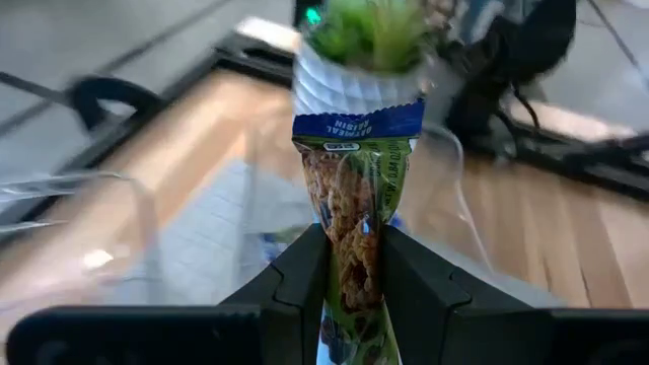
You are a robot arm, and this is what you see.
Prompt: Distance, the sharper held bar @ (x=353, y=219) to point (x=197, y=317), in centimeters? Digits only.
Response: 6.2

Prompt: depth from camera for the sharper held bar @ (x=353, y=219)
Give it in centimeters. Digits only.
Response: 9.3

Prompt: I need to know: is point (x=122, y=231) over 40 cm from the camera? (yes/no)
Response: no

Prompt: Tell me how far into the scene point (x=197, y=317) sits, measured from the camera. Give it in centimeters. Digits only.
Response: 3.5

Prompt: Between point (x=534, y=17) and point (x=140, y=23), how far is it, in centimeters? Digits only.
Response: 283.1

